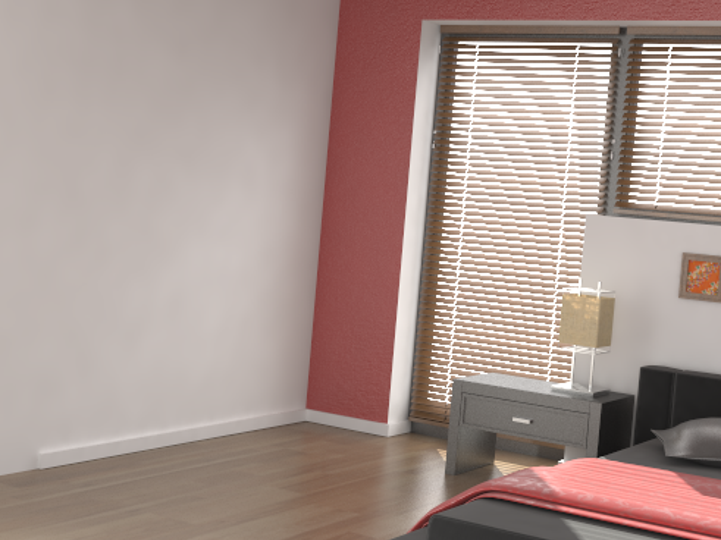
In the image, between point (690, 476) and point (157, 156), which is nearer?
point (690, 476)

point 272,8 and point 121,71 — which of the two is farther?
point 272,8

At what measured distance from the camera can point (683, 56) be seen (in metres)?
5.96

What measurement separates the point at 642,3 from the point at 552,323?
1.59 m

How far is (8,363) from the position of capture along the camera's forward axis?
5046 millimetres

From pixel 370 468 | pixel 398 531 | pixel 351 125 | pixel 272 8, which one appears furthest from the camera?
pixel 351 125

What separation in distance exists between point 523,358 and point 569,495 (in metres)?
2.51

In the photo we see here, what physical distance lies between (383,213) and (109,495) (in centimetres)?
229

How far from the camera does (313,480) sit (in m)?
5.45

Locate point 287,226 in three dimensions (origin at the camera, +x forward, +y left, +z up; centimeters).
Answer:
(654, 37, 22)

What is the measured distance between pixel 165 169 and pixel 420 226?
153 centimetres

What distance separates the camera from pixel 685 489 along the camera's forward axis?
4240mm

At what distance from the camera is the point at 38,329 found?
203 inches

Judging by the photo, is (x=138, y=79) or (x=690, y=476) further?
(x=138, y=79)

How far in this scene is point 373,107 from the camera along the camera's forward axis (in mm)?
6628

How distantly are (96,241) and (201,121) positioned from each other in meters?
0.83

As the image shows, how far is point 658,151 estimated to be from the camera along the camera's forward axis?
6041mm

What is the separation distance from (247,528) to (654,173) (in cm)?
270

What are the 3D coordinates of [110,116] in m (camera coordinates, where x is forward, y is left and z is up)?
(5.38, 1.03, 0.64)

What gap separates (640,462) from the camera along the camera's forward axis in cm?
478

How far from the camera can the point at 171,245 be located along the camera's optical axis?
19.0ft

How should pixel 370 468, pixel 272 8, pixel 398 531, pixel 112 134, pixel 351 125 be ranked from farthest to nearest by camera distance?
pixel 351 125, pixel 272 8, pixel 370 468, pixel 112 134, pixel 398 531

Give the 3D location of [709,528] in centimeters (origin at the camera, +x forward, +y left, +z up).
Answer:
(367, -98, -73)
